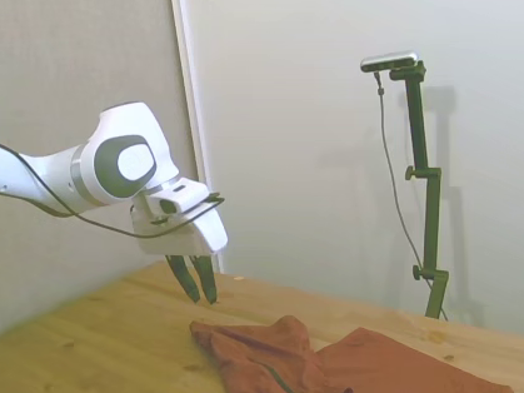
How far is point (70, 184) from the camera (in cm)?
69.2
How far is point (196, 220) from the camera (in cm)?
73.4
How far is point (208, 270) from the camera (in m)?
0.821
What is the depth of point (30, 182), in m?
0.696
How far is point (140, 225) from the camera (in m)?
0.858
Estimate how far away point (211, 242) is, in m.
0.742
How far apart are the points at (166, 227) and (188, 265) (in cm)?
8.7
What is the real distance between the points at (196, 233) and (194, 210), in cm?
3.6
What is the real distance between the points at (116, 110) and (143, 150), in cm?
7.7
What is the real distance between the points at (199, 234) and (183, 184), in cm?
8.4
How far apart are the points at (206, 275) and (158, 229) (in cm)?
11.1
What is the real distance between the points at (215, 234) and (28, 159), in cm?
28.6
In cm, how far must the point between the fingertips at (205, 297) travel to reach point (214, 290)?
2.7
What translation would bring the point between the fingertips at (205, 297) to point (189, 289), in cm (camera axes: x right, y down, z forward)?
-2.8, -1.2, 0.3
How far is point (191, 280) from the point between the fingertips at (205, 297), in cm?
3.6
